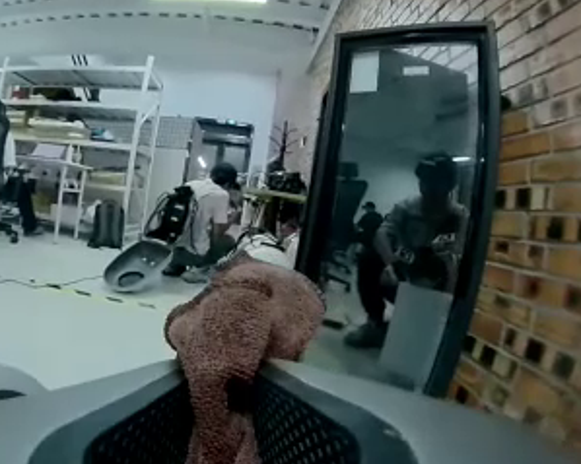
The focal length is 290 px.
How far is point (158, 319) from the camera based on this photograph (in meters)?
1.251

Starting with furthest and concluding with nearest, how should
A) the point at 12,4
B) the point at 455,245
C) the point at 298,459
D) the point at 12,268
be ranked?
the point at 12,4
the point at 12,268
the point at 455,245
the point at 298,459

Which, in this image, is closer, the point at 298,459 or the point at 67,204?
the point at 298,459

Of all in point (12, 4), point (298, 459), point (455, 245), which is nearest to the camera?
point (298, 459)

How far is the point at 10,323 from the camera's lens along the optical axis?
0.780 metres

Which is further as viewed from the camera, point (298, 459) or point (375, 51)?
point (375, 51)

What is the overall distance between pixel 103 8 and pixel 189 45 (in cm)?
117.4

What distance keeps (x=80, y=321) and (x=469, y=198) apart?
1.367m

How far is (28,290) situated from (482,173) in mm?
1804

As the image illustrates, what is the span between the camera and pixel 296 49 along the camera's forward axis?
3.360 m

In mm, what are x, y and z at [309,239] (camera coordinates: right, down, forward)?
(46, 18, 688)

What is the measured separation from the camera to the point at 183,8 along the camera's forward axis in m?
2.711

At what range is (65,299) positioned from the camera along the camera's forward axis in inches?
44.78

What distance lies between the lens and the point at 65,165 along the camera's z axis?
7.300ft

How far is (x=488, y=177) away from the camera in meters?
0.515

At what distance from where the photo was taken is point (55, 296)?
114.1cm

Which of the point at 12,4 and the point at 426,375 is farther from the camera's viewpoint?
the point at 12,4

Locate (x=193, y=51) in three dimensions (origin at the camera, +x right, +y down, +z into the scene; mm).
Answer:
(-1143, -2285, 3148)

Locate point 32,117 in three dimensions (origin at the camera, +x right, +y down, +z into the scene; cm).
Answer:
(-285.1, -129.6, 233.8)

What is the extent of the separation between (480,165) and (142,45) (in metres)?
3.968

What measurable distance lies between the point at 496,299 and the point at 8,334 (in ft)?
4.851

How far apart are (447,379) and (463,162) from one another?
426mm

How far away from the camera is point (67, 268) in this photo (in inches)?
62.30
